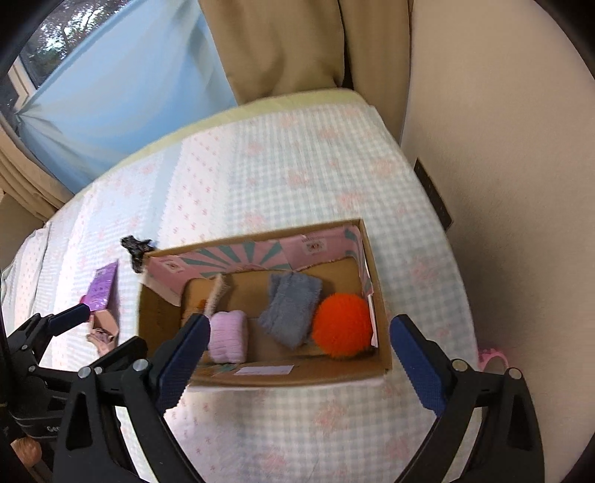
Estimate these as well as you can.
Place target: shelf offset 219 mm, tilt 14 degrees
Q: camera to the spot at pixel x=203, y=335 distance pls
A rough figure will do.
A: 4 inches
Q: The dark patterned cloth at x=136, y=246 is how far from the camera? A rough figure will do.
A: 15 inches
Q: Estimate the true distance between the spot at x=292, y=306 and the lilac roll at x=228, y=336. A rough figure will do.
A: 4 inches
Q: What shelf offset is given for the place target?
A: 219 mm
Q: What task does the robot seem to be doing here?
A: It seems to be handling soft items in an open cardboard box on a bed.
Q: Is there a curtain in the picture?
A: Yes, there is.
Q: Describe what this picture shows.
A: Black and blue gripper arms reach over a patterned bedspread, where an open cardboard box holds a fluffy orange ball, a grey cloth and a pinkish-purple knitted item, with curtains and a beige wall behind.
